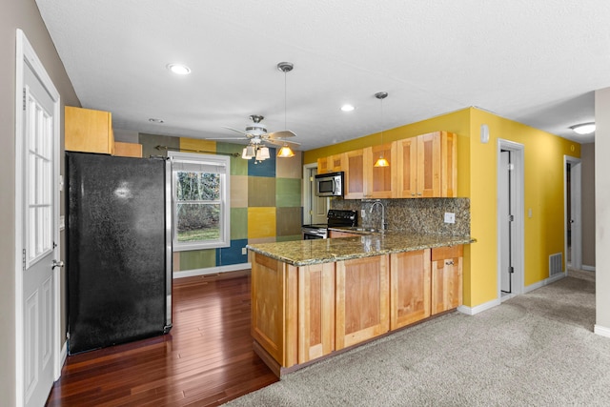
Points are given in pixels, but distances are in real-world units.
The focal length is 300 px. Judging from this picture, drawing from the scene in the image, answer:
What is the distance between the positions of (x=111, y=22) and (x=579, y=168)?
7.10 metres

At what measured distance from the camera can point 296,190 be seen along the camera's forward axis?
6441 millimetres

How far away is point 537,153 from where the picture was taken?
14.3 ft

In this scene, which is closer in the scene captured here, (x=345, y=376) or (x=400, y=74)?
(x=345, y=376)

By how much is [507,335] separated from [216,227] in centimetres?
459

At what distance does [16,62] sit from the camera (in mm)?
1428

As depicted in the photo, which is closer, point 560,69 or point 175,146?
point 560,69

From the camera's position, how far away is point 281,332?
2252 millimetres

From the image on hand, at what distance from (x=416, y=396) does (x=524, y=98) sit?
313 cm

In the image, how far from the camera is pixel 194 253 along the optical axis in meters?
5.29

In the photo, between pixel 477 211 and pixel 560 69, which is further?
pixel 477 211

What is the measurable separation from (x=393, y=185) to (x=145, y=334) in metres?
3.28

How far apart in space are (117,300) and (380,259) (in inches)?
96.1

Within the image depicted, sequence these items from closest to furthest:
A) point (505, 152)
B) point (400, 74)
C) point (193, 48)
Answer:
point (193, 48), point (400, 74), point (505, 152)

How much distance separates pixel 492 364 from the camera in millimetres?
2385

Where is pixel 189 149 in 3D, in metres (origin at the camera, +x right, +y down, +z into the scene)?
(-2.04, -0.96, 5.23)

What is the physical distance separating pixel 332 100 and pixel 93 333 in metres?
3.25

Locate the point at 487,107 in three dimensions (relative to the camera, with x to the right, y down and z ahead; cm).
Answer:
(213, -112, 347)

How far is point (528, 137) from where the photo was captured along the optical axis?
421 centimetres

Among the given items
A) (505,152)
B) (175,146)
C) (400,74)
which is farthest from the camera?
(175,146)

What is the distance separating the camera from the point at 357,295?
2572 mm

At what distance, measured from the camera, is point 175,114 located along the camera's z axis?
12.7 feet

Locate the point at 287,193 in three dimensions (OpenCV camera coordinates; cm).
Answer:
(-37, -22, 631)
